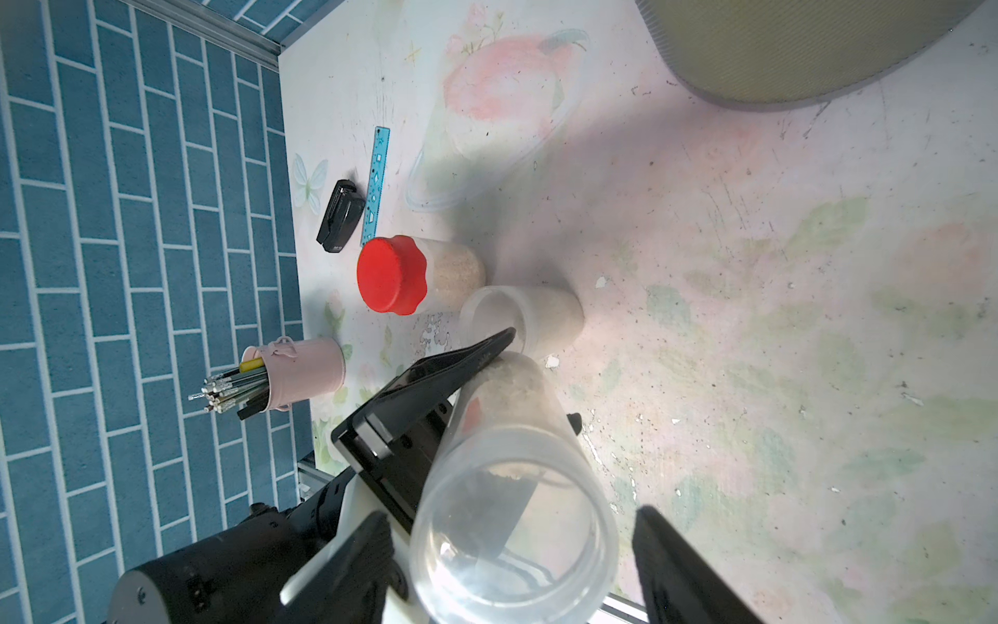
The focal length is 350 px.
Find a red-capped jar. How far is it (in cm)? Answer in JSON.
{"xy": [417, 276], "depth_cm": 32.4}
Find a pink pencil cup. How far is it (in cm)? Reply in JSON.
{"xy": [306, 365], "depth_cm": 54.0}
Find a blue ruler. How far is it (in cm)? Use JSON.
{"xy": [379, 152], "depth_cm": 50.4}
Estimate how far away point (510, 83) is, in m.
0.382
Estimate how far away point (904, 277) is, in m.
0.235
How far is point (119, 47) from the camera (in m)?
0.494
